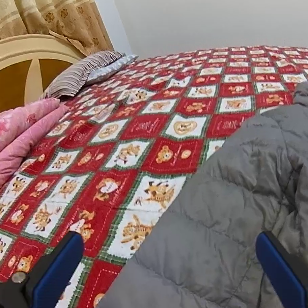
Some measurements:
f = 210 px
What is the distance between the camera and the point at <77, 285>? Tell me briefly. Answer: The z-distance from the camera to the point at <77, 285> is 7.9 inches.
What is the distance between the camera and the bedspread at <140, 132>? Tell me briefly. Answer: The z-distance from the camera to the bedspread at <140, 132> is 17.8 inches.
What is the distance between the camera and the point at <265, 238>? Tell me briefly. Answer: The z-distance from the camera to the point at <265, 238> is 3.5 inches.
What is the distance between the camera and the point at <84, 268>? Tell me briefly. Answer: The z-distance from the camera to the point at <84, 268> is 8.6 inches.
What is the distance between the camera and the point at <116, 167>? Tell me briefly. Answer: The z-distance from the camera to the point at <116, 167> is 14.8 inches.
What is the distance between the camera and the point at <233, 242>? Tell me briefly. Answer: The z-distance from the camera to the point at <233, 242> is 7.2 inches.
